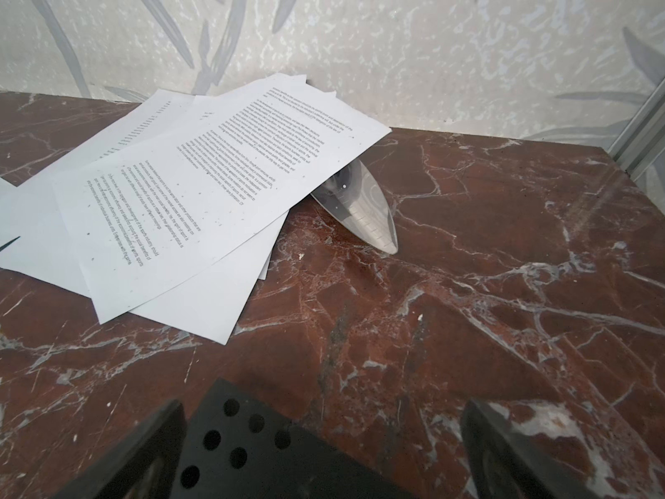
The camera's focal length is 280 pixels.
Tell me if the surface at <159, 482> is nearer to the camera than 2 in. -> No.
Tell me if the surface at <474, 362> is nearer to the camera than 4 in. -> No.
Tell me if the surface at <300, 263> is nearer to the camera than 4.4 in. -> No.
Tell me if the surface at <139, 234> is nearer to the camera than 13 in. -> Yes.
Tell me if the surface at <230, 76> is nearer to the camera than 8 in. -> No.
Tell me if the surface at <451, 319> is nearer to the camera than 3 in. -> No.
